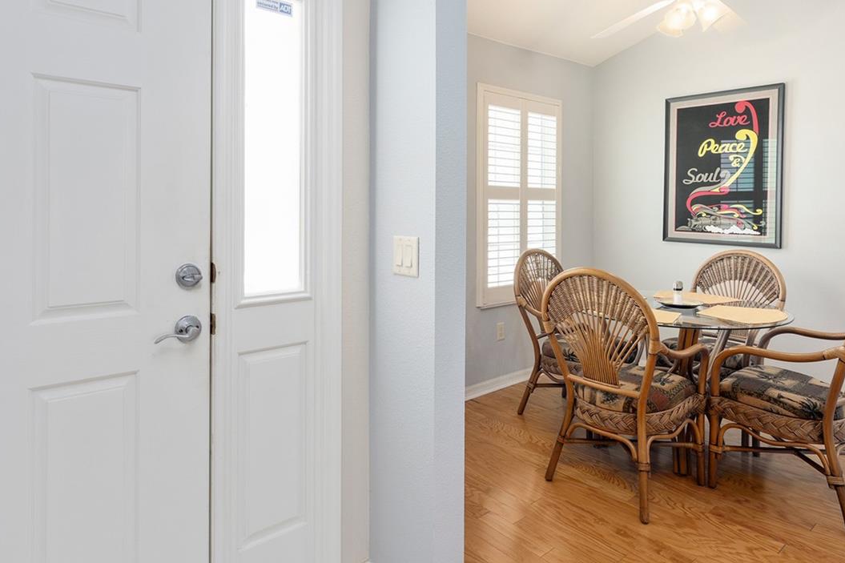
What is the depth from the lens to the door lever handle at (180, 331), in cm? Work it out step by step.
Edges: (156, 344), (191, 315)
True size across the line of sight ≈ 11.8 cm
Apparent size = √((191 - 156)² + (344 - 315)²) = 45 px
Focal length ≈ 530 px
Depth = focal length × true size / apparent size = 530 × 11.8 / 45 = 139.0 cm
